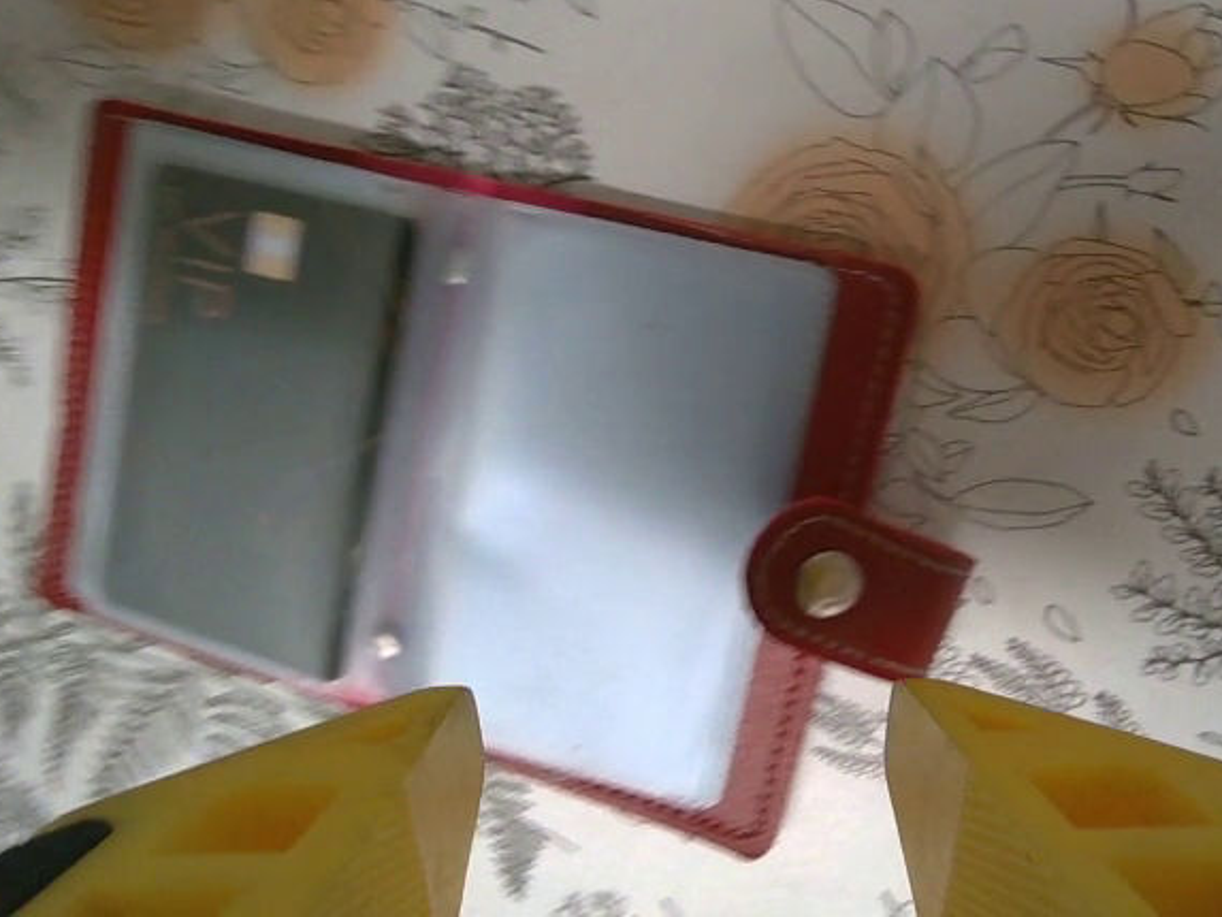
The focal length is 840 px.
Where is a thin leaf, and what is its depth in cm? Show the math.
Location: (1011, 502)
Endpoints: (954, 504), (1090, 504)
Size in pixels = 1090 - 954 = 136 px
Physical size ≈ 2.1 cm
Distance from the camera = focal length × physical size / size in pixels = 840 × 2.1 / 136 = 13.0 cm
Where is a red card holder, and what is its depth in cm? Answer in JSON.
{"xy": [911, 576], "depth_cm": 11.7}
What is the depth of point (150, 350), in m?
0.167
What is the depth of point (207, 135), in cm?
15.9
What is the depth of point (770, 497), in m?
0.142
